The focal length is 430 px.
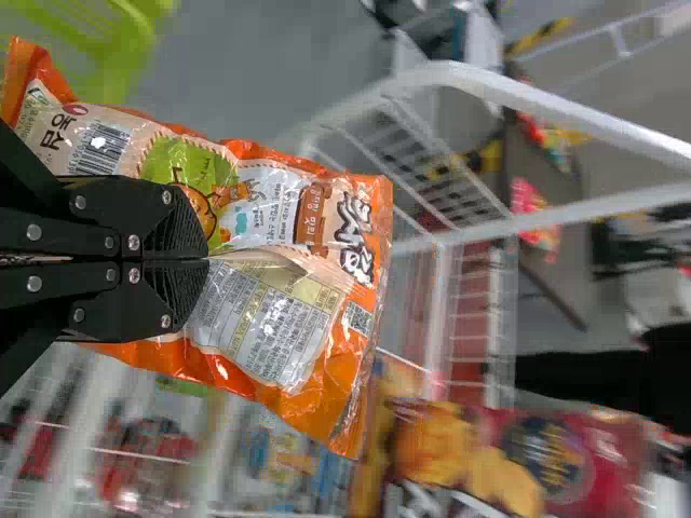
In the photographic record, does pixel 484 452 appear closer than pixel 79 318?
No

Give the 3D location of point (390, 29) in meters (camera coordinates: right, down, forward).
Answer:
(0.227, -1.291, 2.399)

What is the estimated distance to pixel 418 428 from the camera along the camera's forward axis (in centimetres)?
38.3

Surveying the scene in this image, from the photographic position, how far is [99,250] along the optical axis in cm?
11.8

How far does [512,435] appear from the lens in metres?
0.361

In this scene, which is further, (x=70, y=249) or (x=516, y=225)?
(x=516, y=225)

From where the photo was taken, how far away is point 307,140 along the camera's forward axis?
433 millimetres

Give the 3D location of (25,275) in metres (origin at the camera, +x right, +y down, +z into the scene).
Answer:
(-0.073, 0.004, 0.095)

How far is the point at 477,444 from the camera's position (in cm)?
36.2

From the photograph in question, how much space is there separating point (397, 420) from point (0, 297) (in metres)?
0.359

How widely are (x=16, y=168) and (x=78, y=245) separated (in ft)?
0.077

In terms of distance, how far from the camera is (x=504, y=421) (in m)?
0.371

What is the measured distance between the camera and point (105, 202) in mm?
120

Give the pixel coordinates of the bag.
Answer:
[269, 313]

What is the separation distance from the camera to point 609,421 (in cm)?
35.8

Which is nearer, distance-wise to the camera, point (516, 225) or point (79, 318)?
point (79, 318)
